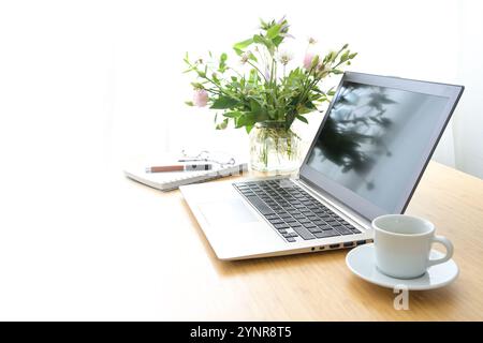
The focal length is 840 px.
required jaw opening for the white coffee cup:
0.08 meters
breadth of the flower bouquet:
0.30 meters
physical length of the white saucer:
0.13 meters
